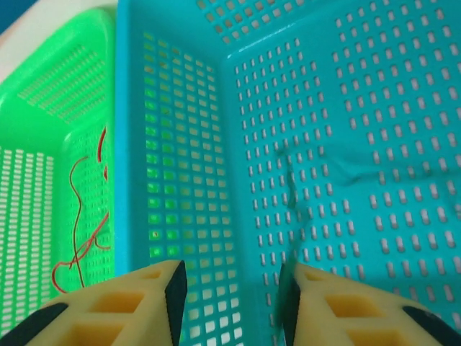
Is the fingertip distance to the green basket located at 56,100 shorter than 20 in? Answer yes or no.
Answer:
yes
Which way and how far, on each of its three axes, should the hand travel to reach the teal basket located at 277,122? (in inches)
Answer:
right by 1.5 in, up by 0.1 in and forward by 6.6 in
